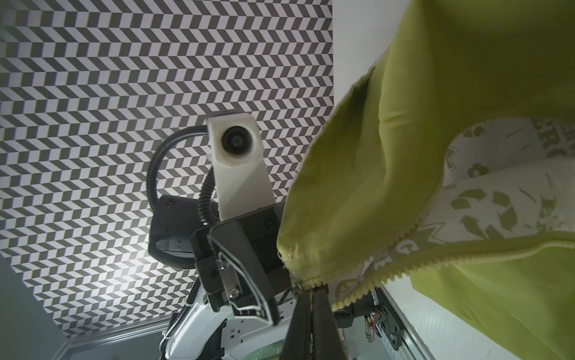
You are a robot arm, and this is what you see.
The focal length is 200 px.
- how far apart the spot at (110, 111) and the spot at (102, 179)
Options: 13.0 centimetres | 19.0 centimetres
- 19.0 centimetres
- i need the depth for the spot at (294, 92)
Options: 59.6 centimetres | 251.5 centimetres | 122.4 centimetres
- 59.6 centimetres
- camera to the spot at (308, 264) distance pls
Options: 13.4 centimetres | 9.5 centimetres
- 9.5 centimetres
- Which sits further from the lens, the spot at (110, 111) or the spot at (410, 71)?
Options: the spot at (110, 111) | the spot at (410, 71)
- the spot at (110, 111)
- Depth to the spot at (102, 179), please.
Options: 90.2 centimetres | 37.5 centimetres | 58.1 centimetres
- 58.1 centimetres
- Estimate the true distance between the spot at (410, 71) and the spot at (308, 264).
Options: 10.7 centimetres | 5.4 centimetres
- 10.7 centimetres
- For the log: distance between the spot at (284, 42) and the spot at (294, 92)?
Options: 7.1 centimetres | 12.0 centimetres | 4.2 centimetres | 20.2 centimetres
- 12.0 centimetres
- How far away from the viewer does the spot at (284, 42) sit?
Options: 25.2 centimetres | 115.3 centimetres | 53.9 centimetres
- 53.9 centimetres
